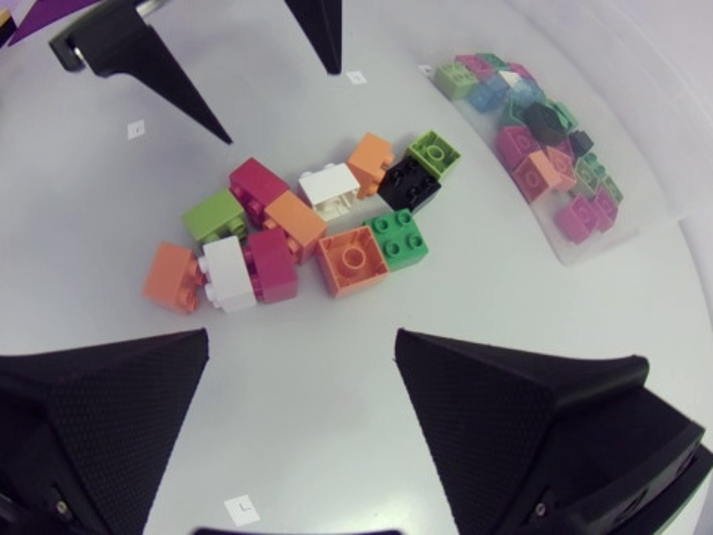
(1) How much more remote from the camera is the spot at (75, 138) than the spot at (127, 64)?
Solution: ~10.3 cm
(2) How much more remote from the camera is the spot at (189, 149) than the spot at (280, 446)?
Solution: ~5.1 cm
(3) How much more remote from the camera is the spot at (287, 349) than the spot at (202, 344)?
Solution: ~8.8 cm
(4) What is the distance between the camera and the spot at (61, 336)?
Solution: ~15.1 cm
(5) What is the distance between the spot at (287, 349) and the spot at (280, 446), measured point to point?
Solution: ~5.6 cm
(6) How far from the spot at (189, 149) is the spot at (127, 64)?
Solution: ~12.3 cm
